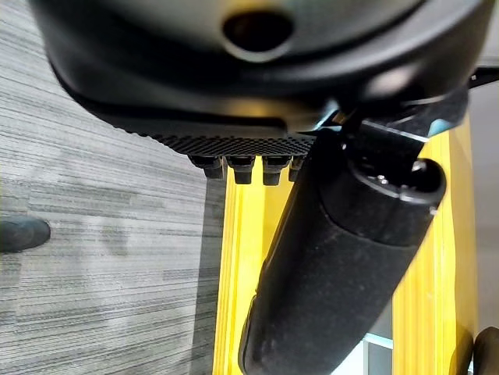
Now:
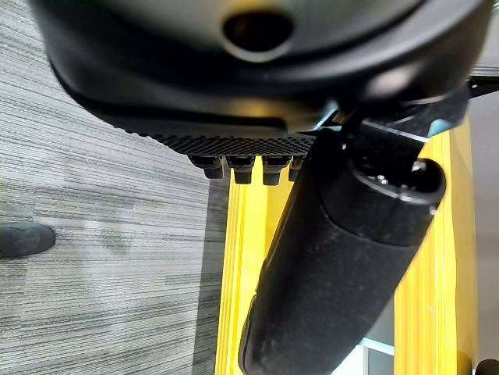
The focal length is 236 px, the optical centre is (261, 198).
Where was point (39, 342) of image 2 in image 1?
[35, 337]
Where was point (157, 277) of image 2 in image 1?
[155, 272]
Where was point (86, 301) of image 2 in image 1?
[82, 296]
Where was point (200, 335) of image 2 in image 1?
[199, 330]
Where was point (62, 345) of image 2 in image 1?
[58, 340]
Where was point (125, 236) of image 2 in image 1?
[121, 231]
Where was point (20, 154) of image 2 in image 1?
[14, 148]
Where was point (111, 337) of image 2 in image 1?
[108, 332]
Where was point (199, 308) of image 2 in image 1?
[198, 303]
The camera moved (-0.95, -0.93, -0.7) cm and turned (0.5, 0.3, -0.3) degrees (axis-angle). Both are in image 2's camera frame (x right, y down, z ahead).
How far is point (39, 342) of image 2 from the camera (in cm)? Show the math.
Match in image 1: (35, 337)
Lens distortion: small
Corrected for the turn = (35, 337) rotated by (-0.5, -0.3, 0.3) degrees = (31, 339)
Parallax in x = 31 − 39 = -8 px, too small to triangulate
Estimated depth ≈ 45.4 cm
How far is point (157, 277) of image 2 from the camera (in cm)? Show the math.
Match in image 1: (155, 272)
Lens distortion: small
Corrected for the turn = (155, 272) rotated by (-0.5, -0.3, 0.3) degrees = (153, 274)
Parallax in x = 153 − 157 = -4 px, too small to triangulate
Estimated depth ≈ 61.2 cm
